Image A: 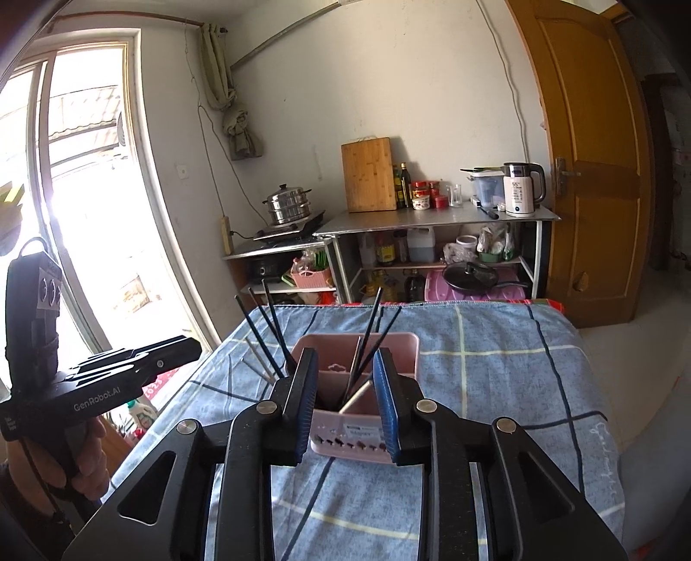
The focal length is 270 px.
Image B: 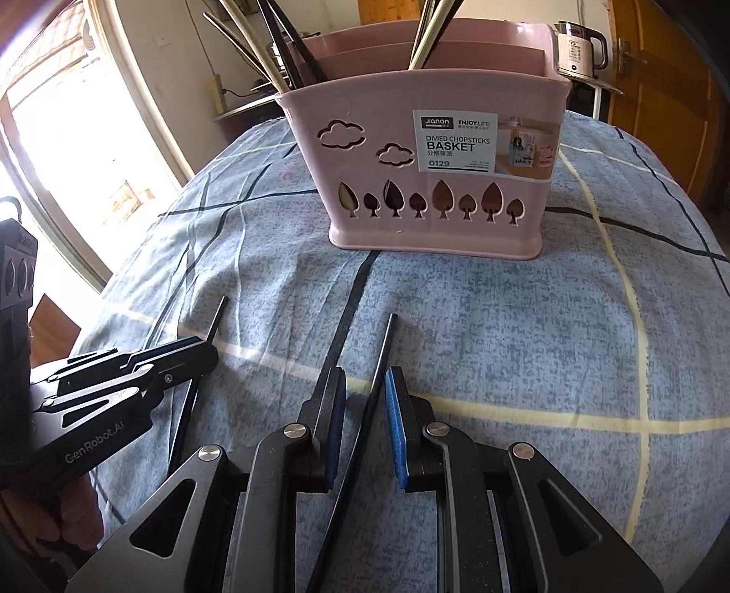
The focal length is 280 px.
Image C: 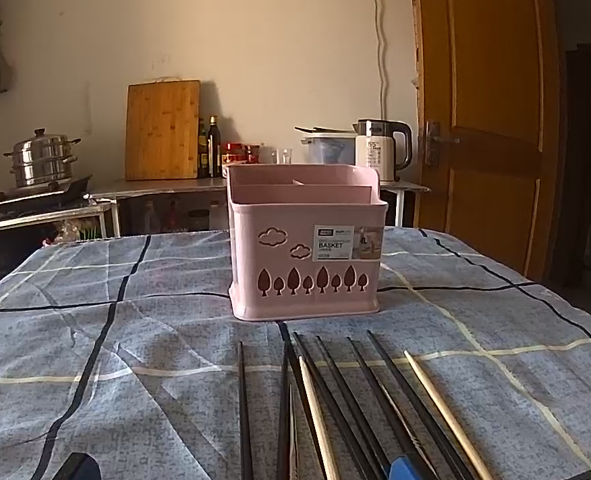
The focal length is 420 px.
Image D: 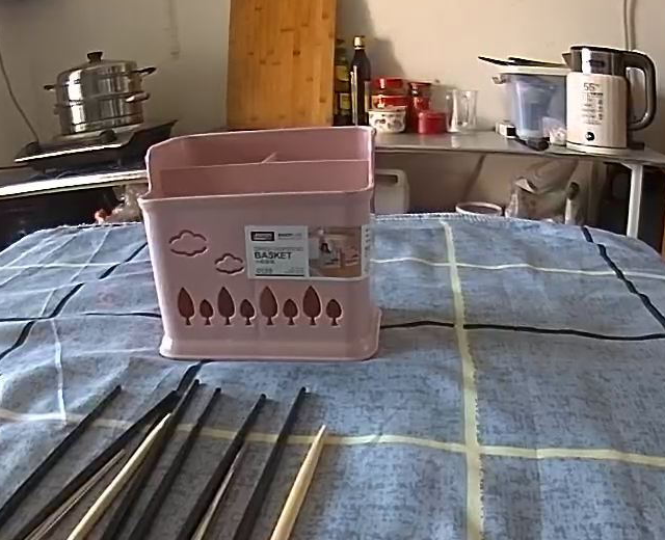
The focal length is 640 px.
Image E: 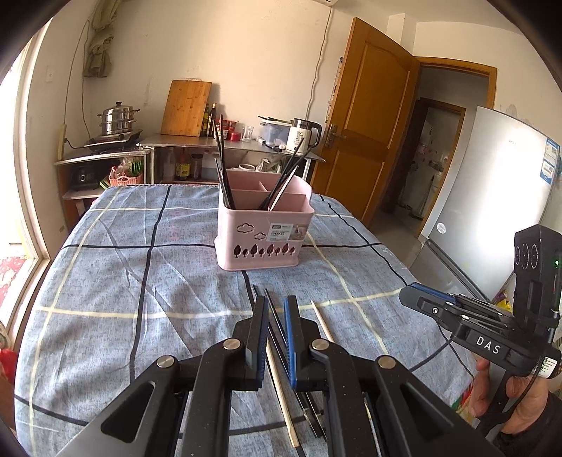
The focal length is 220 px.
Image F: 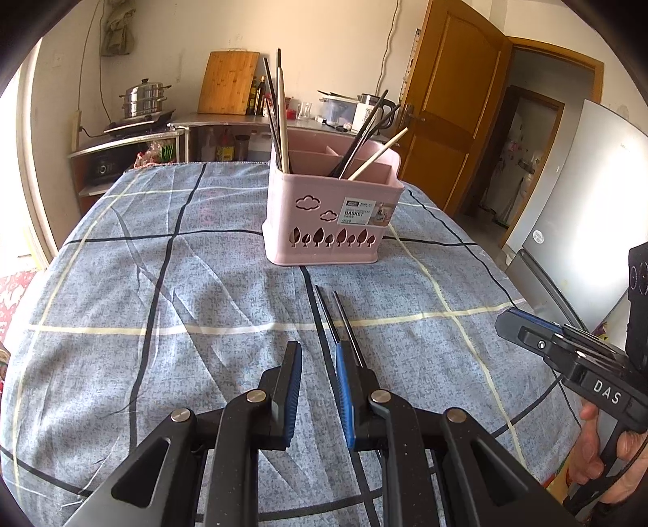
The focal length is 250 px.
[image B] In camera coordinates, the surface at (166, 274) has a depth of 22.5 centimetres.
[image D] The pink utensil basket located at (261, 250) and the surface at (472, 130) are 142.9 centimetres apart.
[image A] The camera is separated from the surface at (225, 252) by 154.5 centimetres.
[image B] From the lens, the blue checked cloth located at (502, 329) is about 12.8 centimetres away.
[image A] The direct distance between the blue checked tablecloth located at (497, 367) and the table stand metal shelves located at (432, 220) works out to 92.4 centimetres.
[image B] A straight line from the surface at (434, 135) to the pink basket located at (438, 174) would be 2.2 centimetres long.
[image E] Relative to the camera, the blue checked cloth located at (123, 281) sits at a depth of 26.6 centimetres.
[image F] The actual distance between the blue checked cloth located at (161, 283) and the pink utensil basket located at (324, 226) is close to 18.9 centimetres.
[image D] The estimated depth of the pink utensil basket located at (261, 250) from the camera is 39.6 centimetres.
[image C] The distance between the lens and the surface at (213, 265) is 53.2 centimetres.
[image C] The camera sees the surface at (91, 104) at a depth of 161.8 centimetres.
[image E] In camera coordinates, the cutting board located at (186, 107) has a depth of 122.3 centimetres.
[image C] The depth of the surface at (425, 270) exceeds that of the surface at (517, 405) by 29.1 centimetres.
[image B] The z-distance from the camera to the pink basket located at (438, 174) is 12.9 centimetres.
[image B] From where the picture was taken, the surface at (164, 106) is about 77.9 centimetres away.
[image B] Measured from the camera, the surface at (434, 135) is 11.0 centimetres away.
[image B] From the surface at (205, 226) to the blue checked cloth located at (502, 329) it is 28.3 centimetres.
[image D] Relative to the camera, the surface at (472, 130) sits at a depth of 170.6 centimetres.
